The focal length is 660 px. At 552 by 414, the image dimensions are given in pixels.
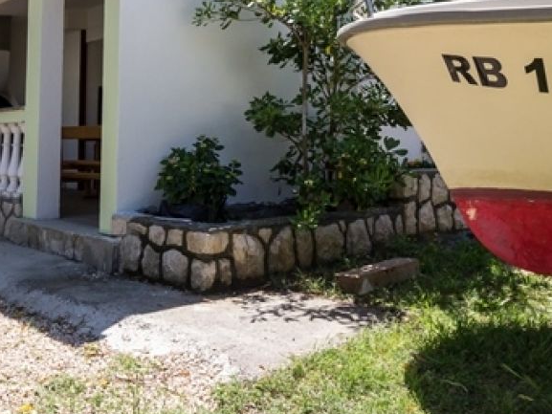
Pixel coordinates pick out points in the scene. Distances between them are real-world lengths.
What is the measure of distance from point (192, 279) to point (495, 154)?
2195mm

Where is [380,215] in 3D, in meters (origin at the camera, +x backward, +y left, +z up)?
(-5.55, -0.81, -0.05)

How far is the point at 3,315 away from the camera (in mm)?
3883

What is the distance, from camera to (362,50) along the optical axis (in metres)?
3.21

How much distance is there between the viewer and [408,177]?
5.78 m

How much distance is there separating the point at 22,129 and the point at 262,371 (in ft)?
13.3

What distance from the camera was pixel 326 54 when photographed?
5.18 m

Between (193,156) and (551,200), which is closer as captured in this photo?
(551,200)

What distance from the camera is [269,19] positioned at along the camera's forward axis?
5007 mm

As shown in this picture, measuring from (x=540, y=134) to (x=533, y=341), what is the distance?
3.57 ft

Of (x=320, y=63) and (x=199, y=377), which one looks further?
(x=320, y=63)

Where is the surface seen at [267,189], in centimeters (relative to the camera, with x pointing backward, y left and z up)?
(-593, 10, 17)

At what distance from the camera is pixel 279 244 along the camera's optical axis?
4.81 m

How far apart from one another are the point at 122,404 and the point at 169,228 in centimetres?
194

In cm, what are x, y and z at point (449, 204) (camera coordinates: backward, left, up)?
(-621, -150, 6)

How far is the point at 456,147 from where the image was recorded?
10.3 feet

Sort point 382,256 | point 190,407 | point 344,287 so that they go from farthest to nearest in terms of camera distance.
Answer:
point 382,256
point 344,287
point 190,407

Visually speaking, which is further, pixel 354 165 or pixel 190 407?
pixel 354 165

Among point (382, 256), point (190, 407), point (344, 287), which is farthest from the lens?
point (382, 256)

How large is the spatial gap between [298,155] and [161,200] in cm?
123

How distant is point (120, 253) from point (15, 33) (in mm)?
5616

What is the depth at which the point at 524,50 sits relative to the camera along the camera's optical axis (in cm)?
267

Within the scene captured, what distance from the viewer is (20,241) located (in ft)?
19.1
